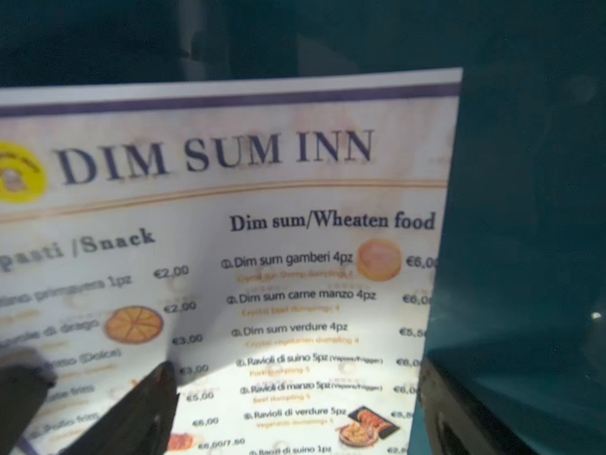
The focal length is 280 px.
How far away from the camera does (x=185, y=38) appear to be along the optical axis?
0.196ft

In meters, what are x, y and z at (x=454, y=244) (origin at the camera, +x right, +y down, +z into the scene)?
(0.043, 0.005, 0.080)

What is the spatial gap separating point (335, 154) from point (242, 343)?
6.6 centimetres

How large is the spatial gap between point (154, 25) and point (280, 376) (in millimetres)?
105

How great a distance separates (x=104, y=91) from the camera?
0.203ft

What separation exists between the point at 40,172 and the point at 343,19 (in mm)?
80

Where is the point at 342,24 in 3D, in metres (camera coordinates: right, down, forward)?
(0.009, -0.041, 0.060)

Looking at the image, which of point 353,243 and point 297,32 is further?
point 353,243

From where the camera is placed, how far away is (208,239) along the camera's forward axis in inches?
3.04

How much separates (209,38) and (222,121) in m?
0.016

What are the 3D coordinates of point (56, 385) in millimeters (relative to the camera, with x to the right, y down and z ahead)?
(-86, 51, 95)

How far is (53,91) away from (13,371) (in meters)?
0.085

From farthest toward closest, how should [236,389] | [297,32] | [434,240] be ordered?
[236,389] → [434,240] → [297,32]

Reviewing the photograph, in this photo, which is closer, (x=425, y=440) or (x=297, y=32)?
(x=297, y=32)

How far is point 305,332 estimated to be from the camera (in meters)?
0.095

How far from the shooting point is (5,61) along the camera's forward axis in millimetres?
59

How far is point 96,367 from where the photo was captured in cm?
9.3

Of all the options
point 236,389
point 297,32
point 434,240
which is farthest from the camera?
point 236,389

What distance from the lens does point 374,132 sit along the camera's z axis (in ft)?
0.227

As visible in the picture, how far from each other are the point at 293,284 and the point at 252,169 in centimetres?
3.5

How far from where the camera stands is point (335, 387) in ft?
0.348

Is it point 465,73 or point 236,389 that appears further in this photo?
point 236,389

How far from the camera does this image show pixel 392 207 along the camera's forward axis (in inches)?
3.04
